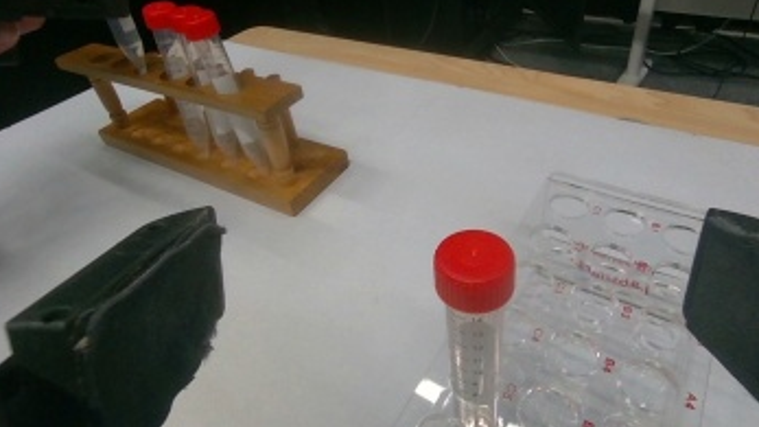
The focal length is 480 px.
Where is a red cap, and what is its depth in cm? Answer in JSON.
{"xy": [473, 257], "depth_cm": 12.1}
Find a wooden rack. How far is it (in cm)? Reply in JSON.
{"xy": [145, 132], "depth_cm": 42.4}
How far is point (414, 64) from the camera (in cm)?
55.1
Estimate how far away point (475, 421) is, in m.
0.147
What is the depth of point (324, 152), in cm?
36.8
